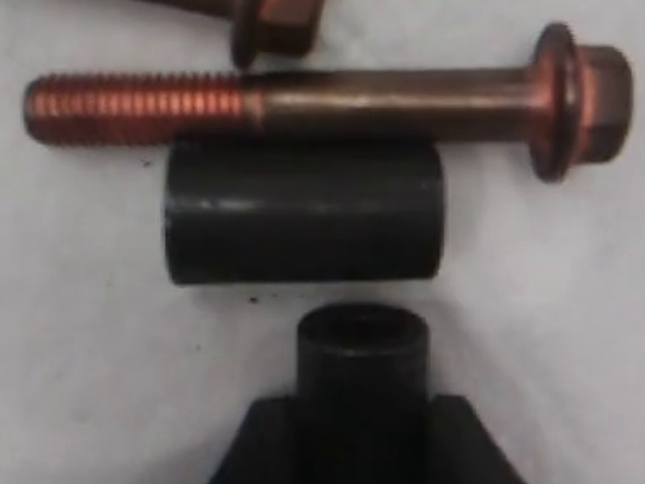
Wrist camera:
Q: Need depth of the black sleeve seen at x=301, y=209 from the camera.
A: Approximately 10.2 cm.
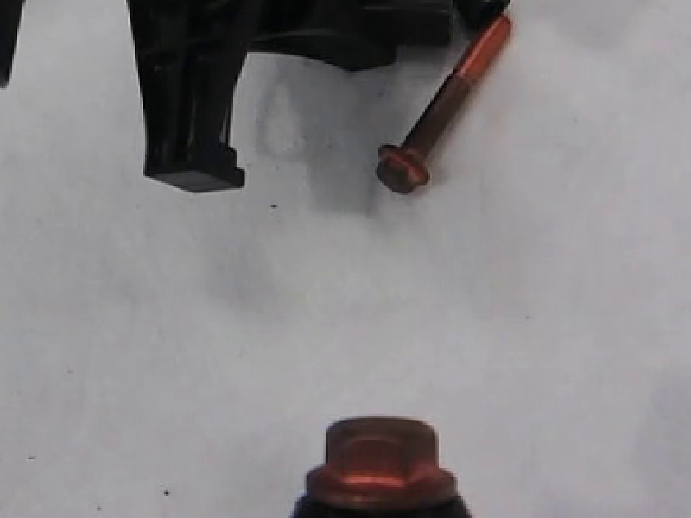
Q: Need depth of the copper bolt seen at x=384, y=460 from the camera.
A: Approximately 10.4 cm.
